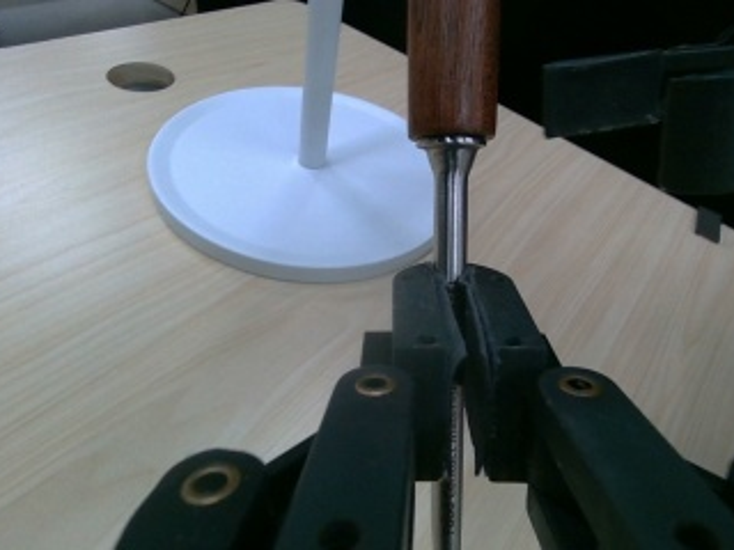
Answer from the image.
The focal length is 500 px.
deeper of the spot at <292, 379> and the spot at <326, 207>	spot at <326, 207>
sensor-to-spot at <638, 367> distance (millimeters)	279
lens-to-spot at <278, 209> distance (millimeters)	308
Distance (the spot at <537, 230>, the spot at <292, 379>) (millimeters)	208
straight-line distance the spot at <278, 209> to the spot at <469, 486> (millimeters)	189
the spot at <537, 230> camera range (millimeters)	351
